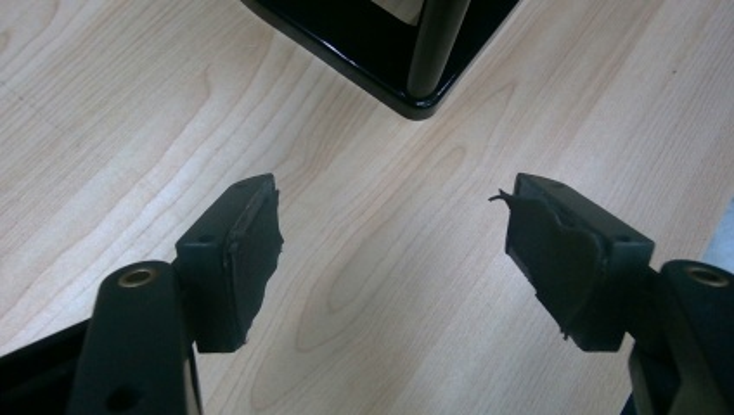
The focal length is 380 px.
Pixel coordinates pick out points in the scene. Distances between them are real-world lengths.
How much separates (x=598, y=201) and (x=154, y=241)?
21.9 cm

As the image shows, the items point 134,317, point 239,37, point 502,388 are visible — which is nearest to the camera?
point 134,317

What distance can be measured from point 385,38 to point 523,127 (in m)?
0.087

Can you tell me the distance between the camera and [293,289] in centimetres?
17.4

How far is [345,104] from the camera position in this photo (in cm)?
19.8

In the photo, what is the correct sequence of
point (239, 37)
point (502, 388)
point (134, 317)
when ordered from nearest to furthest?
1. point (134, 317)
2. point (502, 388)
3. point (239, 37)

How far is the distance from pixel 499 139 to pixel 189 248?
0.552 feet

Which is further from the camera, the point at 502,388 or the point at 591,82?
the point at 591,82

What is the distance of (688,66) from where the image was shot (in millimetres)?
213

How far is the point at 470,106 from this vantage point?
201mm

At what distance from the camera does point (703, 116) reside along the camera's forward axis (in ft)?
0.673

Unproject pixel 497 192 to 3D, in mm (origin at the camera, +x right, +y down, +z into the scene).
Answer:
(66, -8, 189)

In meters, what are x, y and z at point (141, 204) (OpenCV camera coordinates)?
(-0.109, -0.001, 0.180)

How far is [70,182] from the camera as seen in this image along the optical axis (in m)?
0.181

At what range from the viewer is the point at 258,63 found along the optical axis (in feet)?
0.661

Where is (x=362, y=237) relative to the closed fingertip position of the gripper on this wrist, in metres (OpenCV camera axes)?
(-0.012, 0.012, 0.070)

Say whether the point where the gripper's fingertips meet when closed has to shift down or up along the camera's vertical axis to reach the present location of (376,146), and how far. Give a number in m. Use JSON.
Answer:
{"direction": "up", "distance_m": 0.034}

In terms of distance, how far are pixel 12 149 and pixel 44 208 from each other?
36 millimetres

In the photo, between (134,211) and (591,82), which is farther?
(591,82)

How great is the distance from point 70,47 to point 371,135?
0.168m

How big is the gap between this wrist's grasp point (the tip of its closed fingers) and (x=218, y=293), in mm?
56

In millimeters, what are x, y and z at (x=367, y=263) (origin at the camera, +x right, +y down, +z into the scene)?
(0, 26, 178)

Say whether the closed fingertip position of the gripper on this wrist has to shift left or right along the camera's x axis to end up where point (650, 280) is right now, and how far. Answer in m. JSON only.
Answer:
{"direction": "right", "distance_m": 0.045}

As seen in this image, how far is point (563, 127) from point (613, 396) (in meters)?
0.133

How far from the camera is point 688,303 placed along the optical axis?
6.1cm

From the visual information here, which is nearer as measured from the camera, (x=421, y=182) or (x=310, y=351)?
(x=310, y=351)

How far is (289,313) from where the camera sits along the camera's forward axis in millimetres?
171
